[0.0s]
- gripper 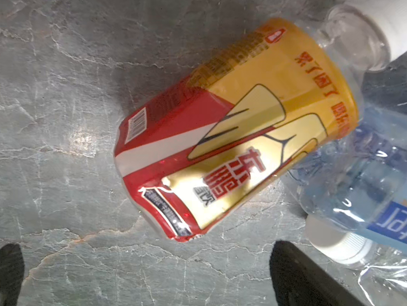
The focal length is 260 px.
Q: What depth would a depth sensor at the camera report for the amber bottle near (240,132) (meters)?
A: 0.108 meters
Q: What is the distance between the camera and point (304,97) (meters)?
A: 0.109 meters
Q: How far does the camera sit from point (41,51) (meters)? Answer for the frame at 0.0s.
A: 0.120 meters
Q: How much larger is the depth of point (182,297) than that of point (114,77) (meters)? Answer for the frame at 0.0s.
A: 0.091 meters
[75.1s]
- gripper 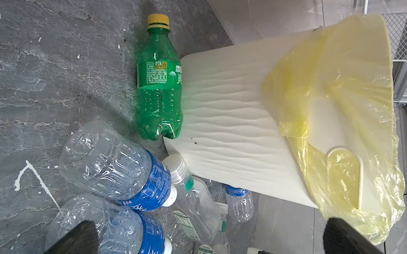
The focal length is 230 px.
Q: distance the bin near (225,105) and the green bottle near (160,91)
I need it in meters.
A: 0.087 meters
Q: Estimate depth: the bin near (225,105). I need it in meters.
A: 0.311 meters
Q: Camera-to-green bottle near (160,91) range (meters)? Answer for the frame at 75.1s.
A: 0.304 meters
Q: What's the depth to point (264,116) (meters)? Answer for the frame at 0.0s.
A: 0.108 meters
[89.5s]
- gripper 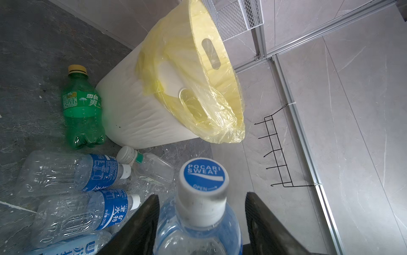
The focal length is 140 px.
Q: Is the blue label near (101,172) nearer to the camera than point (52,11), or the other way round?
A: The blue label near (101,172)
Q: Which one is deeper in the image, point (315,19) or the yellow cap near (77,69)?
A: Point (315,19)
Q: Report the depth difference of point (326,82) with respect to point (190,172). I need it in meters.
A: 0.596 meters
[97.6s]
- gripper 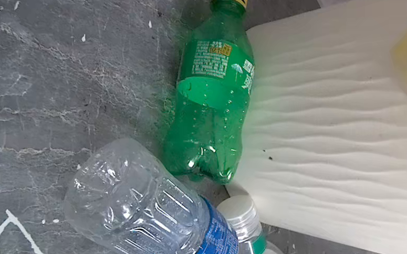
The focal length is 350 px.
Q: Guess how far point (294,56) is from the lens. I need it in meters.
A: 0.302 meters
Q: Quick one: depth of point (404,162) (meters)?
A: 0.222 meters
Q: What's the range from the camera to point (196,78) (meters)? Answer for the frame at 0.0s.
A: 0.113 meters
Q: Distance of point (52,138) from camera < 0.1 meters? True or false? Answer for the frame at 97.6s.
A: False
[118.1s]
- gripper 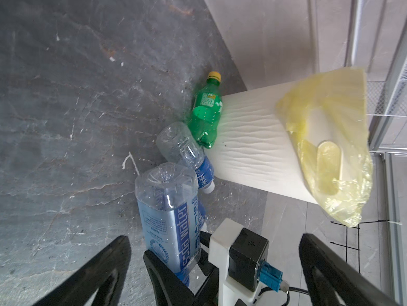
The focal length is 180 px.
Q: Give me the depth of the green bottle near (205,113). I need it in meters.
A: 0.349 meters
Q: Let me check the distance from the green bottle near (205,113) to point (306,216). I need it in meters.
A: 0.742 meters
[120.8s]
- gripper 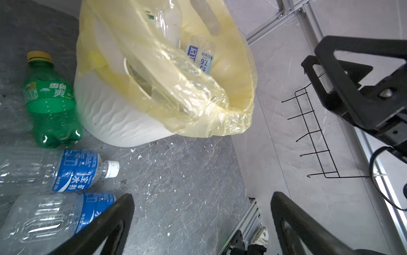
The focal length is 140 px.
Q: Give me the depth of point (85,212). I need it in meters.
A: 0.224 meters
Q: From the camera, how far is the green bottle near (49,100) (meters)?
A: 0.232 meters
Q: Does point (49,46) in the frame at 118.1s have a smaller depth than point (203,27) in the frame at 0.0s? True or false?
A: False
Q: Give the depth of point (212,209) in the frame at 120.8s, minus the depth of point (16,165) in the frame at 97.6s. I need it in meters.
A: 0.287 meters
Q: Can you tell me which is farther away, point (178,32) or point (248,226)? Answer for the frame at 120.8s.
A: Point (248,226)
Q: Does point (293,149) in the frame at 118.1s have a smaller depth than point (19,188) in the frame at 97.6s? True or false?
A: False
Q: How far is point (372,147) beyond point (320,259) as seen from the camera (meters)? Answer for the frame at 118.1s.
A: 0.624 meters
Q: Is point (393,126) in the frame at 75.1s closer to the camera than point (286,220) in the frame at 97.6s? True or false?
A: True
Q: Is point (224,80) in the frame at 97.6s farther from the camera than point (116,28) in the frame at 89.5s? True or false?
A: False
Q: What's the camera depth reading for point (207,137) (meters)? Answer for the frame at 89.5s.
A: 0.249 meters
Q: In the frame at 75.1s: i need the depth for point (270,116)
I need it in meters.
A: 0.274 meters
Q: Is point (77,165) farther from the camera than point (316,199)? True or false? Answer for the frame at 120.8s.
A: False
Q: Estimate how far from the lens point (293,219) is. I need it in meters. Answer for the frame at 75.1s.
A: 0.842 meters
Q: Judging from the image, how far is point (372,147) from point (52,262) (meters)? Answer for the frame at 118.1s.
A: 1.028 meters
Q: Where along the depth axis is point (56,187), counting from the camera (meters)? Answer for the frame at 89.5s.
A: 0.218 meters
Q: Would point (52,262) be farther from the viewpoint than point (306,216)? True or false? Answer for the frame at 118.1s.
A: False
